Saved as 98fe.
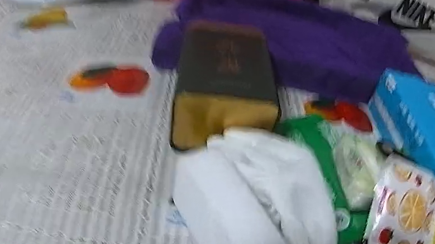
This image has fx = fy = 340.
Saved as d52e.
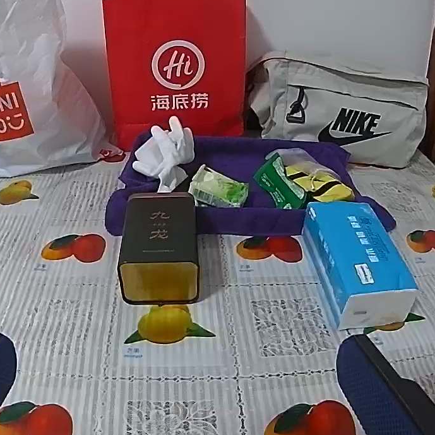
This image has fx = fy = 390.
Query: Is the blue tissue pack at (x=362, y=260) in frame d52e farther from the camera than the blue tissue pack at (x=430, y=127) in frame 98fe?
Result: yes
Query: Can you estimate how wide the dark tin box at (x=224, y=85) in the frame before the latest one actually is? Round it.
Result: 8 centimetres
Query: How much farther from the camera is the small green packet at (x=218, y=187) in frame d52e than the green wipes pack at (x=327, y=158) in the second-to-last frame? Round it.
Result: 26 centimetres
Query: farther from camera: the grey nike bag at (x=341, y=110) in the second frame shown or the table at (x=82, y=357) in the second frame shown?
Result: the grey nike bag
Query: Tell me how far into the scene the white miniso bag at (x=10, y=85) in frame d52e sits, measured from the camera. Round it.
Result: 49 centimetres
